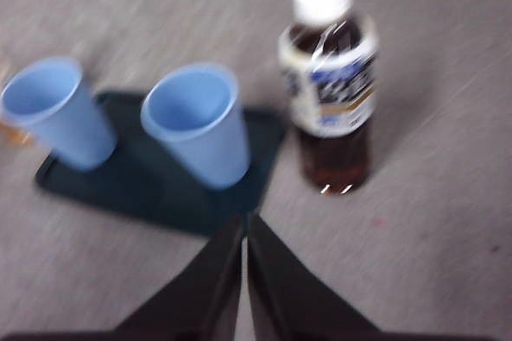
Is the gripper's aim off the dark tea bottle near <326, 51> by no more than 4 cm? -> no
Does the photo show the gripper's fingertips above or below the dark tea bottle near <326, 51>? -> The gripper's fingertips appear below the dark tea bottle near <326, 51> in the photo.
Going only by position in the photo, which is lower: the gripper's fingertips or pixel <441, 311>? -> In the photo, pixel <441, 311> appears lower than the gripper's fingertips.
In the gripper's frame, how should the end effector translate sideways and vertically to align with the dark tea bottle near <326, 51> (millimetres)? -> You'd move 51 mm right and 32 mm up.
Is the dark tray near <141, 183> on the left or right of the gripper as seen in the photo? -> From what I can see, left.
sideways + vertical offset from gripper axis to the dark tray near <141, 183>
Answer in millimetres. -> It's 110 mm left and 132 mm down.
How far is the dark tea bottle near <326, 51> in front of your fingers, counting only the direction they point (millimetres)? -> 137 mm from the fingertips.
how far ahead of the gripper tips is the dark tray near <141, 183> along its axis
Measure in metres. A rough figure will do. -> 0.27 m in the pointing direction.
